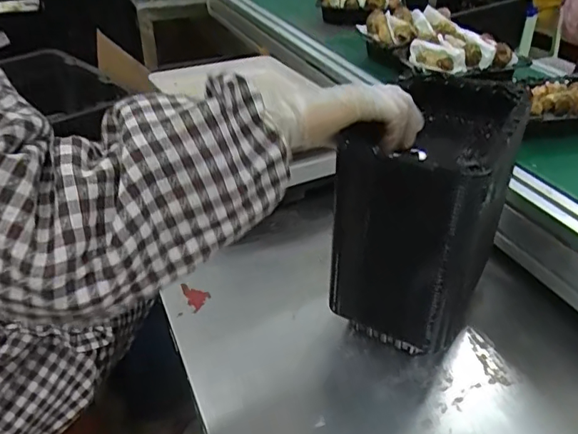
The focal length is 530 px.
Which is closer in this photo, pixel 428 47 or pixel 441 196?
pixel 441 196

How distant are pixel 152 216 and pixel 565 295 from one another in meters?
0.442

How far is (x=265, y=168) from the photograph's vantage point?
0.377m

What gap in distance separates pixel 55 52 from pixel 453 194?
2.998 ft

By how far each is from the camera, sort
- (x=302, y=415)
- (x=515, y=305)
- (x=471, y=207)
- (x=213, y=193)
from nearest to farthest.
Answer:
(x=213, y=193), (x=471, y=207), (x=302, y=415), (x=515, y=305)

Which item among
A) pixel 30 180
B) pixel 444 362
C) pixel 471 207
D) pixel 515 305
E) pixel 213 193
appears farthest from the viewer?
pixel 515 305

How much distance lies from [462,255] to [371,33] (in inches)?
23.90

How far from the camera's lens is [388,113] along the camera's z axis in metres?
0.446

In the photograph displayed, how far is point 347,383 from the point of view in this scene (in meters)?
0.511

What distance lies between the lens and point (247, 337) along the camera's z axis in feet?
1.792

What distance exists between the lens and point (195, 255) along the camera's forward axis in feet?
1.235

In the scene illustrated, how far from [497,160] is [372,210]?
11.3cm

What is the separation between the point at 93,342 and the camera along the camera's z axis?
593mm

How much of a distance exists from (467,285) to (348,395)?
0.156 m

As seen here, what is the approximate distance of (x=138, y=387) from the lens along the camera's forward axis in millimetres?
934

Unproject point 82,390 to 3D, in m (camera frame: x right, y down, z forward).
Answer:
(-0.231, 0.194, 0.588)

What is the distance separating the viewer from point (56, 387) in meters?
0.562

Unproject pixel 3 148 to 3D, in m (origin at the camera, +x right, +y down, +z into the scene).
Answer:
(-0.167, -0.040, 0.307)

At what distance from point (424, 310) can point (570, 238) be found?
180mm

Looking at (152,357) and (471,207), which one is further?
(152,357)

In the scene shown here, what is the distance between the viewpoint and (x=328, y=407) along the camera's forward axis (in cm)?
49.0

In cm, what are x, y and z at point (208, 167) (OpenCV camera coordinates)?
(-5.5, -3.4, 35.7)

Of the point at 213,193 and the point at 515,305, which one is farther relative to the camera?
the point at 515,305
